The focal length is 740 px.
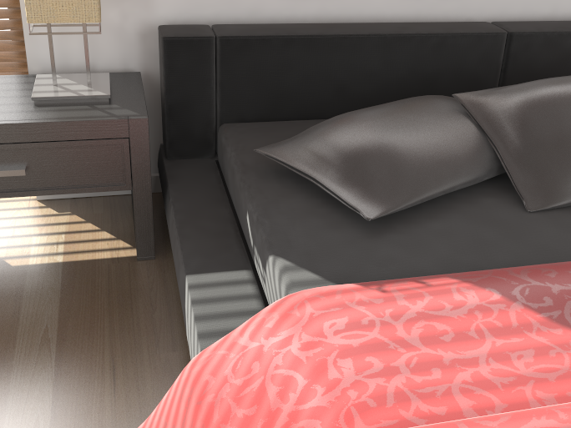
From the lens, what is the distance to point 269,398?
1207mm

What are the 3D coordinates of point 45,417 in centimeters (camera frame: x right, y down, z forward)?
(-49, 42, 154)

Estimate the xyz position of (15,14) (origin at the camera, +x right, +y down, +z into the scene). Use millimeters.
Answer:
(-867, -642, 2395)

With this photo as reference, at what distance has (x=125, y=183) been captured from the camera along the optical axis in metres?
1.97

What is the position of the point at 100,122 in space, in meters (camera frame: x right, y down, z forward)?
(-0.47, -0.23, 1.88)

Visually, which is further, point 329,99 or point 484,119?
point 329,99

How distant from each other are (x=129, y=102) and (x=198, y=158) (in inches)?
13.1

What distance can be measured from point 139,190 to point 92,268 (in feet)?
0.85

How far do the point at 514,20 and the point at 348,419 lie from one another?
1820 millimetres

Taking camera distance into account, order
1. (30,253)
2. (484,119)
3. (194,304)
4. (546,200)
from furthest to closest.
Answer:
(30,253)
(484,119)
(546,200)
(194,304)

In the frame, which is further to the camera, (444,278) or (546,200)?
(546,200)

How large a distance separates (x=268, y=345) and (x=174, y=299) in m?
0.68

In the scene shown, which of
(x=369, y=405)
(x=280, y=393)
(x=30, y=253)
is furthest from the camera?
(x=30, y=253)

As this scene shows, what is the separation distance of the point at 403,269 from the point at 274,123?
2.78 ft

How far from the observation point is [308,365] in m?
1.21

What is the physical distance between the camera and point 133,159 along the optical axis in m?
1.94

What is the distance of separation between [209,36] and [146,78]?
1.02 ft

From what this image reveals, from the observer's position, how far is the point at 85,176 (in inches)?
76.6

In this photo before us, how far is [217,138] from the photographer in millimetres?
2260

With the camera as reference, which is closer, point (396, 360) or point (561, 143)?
point (396, 360)

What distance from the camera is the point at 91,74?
2.13 m

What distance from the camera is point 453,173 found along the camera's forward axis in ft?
5.83

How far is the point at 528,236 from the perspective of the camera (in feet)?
5.41
